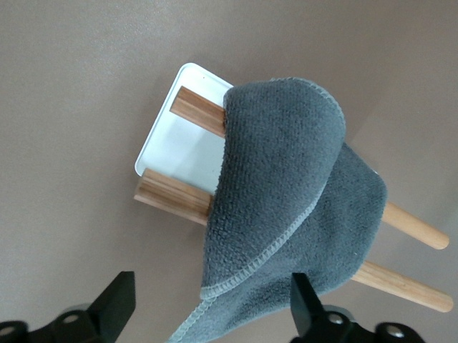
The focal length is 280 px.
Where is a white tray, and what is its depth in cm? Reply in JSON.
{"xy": [180, 150], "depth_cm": 25.0}
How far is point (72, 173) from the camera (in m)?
0.237
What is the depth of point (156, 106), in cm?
23.6
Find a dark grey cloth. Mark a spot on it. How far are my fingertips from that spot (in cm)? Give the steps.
Where the fingertips would meet: pixel (213, 279), depth ~ 16.4 cm
Dark grey cloth: pixel (299, 203), depth ~ 13.4 cm
Ahead = object depth - fingertip depth = 13.4 - 16.4 = -3.0 cm
Right of the fingertips ~ 4.3 cm
Down from the fingertips ~ -4.8 cm
Straight-line distance = sqrt(ahead**2 + right**2 + down**2) = sqrt((-3.0)**2 + 4.3**2 + (-4.8)**2) = 7.1 cm
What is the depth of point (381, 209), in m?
0.173
